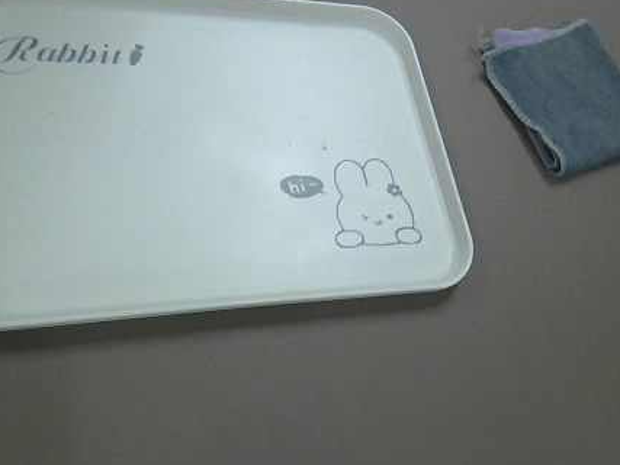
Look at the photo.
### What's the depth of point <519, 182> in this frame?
About 48.1 centimeters

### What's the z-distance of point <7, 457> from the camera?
About 31.2 centimeters

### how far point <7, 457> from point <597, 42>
About 52.4 centimeters

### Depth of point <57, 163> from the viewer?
About 38.6 centimeters

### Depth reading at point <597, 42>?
About 56.2 centimeters

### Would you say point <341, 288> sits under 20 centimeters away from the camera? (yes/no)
No

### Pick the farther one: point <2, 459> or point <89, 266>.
Point <89, 266>

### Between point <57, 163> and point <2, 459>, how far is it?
About 16.0 centimeters

